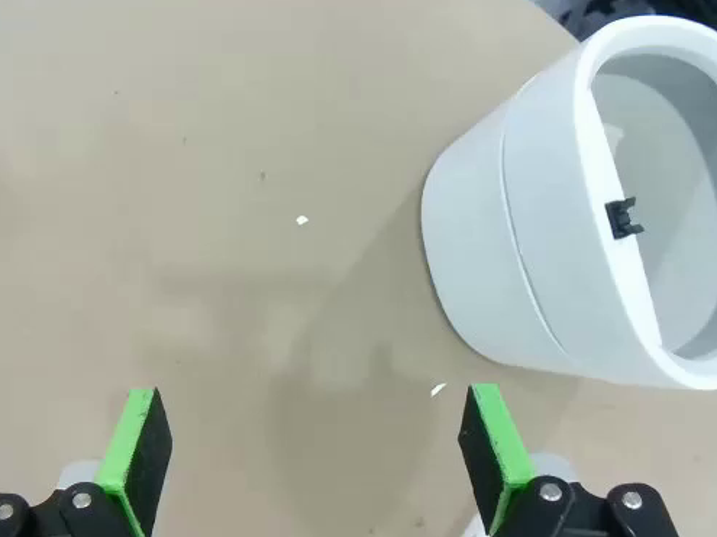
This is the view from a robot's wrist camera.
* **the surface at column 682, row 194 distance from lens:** 0.23 m
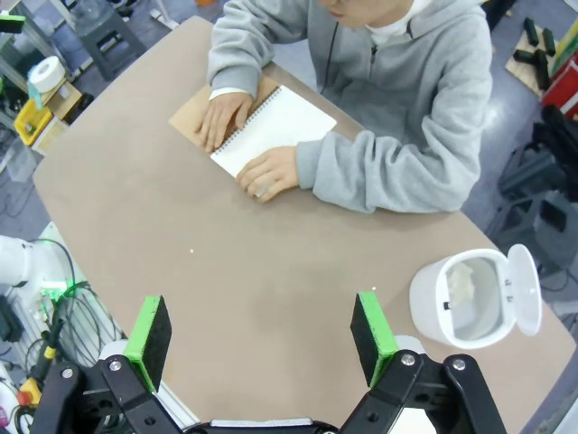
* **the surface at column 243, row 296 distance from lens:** 0.55 m
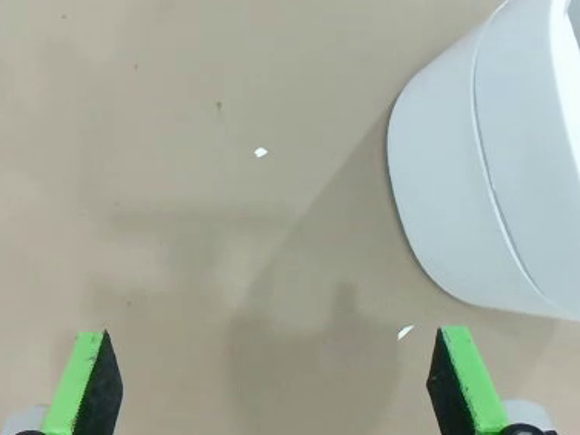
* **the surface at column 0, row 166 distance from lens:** 0.23 m
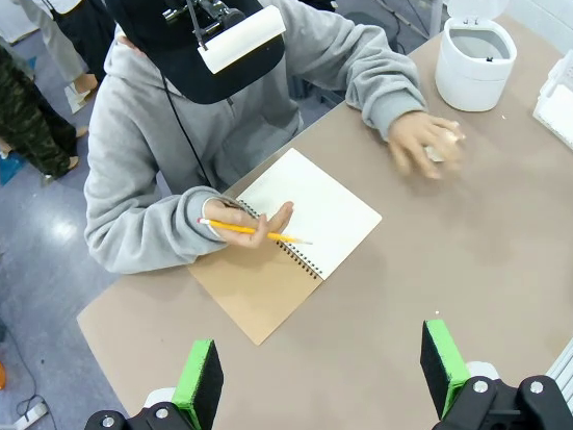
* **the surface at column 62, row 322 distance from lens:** 1.51 m
